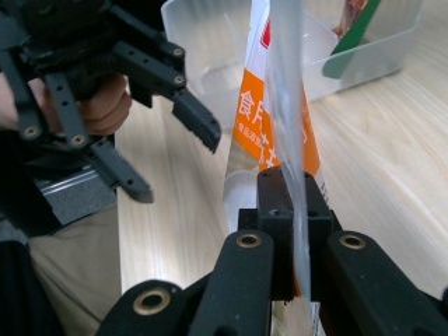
Operator: Pixel column 361, row 248 vs pixel column 63, row 317: is the first one nearer the camera? Return JSON.
Robot: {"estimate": true}
Operator: How far off is pixel column 27, row 280 from whoever took this picture? Give it in cm. Return JSON.
Robot: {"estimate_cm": 35.6}
Operator: Measure how far pixel column 216, row 179 and pixel column 63, row 317 are from each other. Give it in cm. Return JSON.
Robot: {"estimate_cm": 23.7}
Operator: How far is pixel column 27, row 280 located from pixel column 128, row 96? Give it in cm. Return JSON.
Robot: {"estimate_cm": 25.4}
Operator: which one closer to camera, pixel column 3, row 305 or pixel column 128, row 96? Return JSON.
Robot: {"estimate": "pixel column 128, row 96"}
Operator: Guess how far pixel column 431, row 196 is from the lens. Give it in cm. Return JSON.
Robot: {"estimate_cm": 21.2}
